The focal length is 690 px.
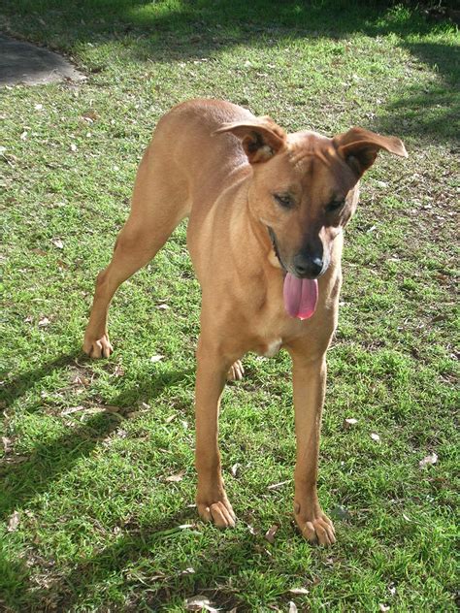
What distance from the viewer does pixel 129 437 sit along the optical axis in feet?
12.6

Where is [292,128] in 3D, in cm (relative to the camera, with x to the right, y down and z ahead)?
(71, -202, 790)

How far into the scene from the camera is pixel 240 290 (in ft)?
10.1

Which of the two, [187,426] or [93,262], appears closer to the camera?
[187,426]

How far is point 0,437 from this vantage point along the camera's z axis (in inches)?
147

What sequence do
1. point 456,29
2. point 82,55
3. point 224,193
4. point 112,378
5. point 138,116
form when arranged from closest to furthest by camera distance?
point 224,193, point 112,378, point 138,116, point 82,55, point 456,29

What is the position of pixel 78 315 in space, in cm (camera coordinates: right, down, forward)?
(-103, 6, 470)

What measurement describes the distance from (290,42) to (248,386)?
8088mm

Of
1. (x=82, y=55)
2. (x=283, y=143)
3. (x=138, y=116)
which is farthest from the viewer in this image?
(x=82, y=55)

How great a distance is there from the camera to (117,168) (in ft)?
22.1

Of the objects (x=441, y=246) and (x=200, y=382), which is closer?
(x=200, y=382)

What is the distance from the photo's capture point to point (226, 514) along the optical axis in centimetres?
336

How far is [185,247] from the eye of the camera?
5.68 metres

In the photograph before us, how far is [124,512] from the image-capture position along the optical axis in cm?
338

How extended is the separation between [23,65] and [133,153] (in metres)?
2.95

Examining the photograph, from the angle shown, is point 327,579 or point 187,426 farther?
point 187,426

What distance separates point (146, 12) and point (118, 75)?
3.01 meters

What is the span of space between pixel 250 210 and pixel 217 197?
2.03 ft

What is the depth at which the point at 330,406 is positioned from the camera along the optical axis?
420 cm

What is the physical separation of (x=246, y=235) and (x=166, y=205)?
1.06 m

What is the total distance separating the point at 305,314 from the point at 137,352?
186 centimetres

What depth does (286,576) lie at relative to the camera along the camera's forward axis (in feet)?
10.2

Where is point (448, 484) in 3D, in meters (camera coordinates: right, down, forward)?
(1.16, 0.94, 3.68)
